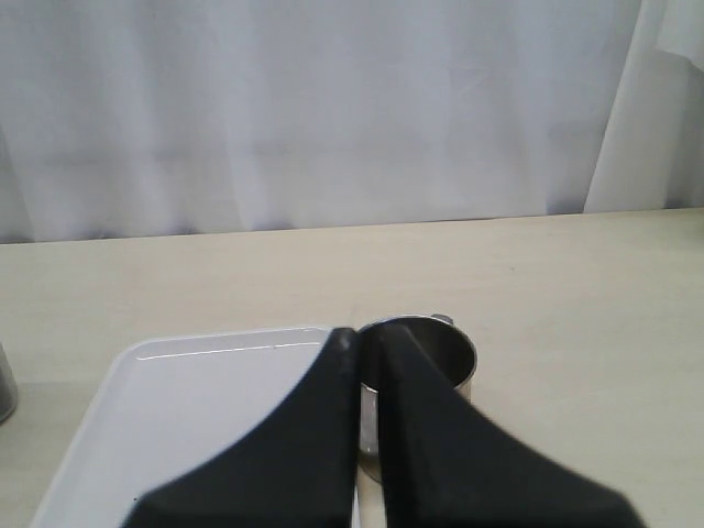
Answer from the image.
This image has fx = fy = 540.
Input: Which is the closer of the two, the spot at pixel (x=700, y=469) or the tray near (x=210, y=408)?
Output: The spot at pixel (x=700, y=469).
Input: Looking at this photo, what's the depth of the spot at pixel (x=398, y=118)?
Output: 0.678 m.
Input: camera to the spot at pixel (x=331, y=439) distance pls
Output: 0.070 m.
Input: Which object, the spot at pixel (x=207, y=314) or the spot at pixel (x=253, y=112), has more distance to the camera?
Output: The spot at pixel (x=253, y=112).
Input: please estimate depth for the spot at pixel (x=96, y=84)
Output: 0.645 m.
